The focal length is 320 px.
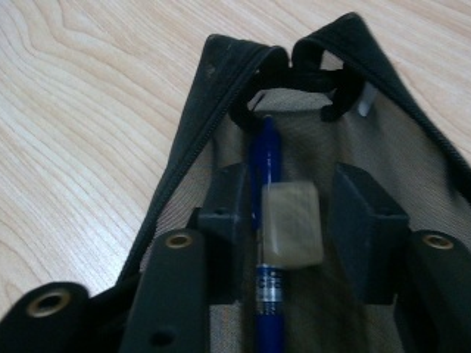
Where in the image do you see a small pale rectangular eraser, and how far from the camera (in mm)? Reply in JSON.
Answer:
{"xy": [292, 224], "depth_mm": 114}

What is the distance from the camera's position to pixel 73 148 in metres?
0.190

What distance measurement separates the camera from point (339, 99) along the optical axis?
0.151 m

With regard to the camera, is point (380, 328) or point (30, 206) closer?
point (380, 328)

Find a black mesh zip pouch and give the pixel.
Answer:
(417, 155)

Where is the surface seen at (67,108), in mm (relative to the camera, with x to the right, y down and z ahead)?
(-102, -42, 201)

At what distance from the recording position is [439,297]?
0.052m

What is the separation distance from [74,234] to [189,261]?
0.130 m

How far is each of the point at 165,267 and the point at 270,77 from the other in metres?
0.100

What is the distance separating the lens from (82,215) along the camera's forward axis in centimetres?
17.4

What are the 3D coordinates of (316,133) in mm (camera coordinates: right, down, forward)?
(43, -23, 165)

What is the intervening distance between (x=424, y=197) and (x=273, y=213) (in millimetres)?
73

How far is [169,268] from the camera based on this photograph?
0.205 ft

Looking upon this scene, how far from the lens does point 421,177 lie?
0.468 ft

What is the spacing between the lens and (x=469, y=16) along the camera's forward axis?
0.176 m

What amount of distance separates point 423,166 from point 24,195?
0.687 feet

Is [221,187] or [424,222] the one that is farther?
[424,222]

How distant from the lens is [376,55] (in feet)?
0.306

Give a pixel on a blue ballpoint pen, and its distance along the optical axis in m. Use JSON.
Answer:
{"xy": [267, 157], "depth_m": 0.155}

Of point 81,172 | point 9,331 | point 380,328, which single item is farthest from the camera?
point 81,172
